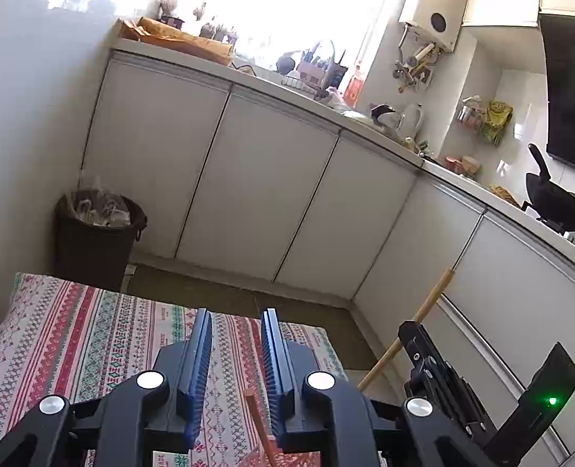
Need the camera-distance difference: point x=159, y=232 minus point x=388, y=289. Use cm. Depth difference is -19.2 centimetres.
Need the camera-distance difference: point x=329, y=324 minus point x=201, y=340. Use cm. Depth difference is 122.7 centimetres.
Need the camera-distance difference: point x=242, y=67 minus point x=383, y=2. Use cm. Depth difference is -45.3 centimetres.
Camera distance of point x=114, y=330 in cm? Roughly 42.7 centimetres from the viewpoint.
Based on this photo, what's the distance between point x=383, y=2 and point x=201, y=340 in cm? It's about 205.8 centimetres.
